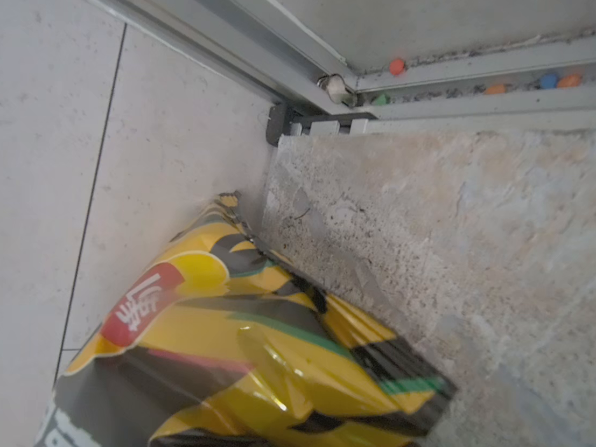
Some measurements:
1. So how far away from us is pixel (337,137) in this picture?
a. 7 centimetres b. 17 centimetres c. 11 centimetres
b.
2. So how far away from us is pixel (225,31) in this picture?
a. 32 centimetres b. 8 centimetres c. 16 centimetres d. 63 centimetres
c.
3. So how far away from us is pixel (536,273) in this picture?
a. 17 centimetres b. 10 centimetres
b.
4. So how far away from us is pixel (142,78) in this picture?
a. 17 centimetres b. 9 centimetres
a.
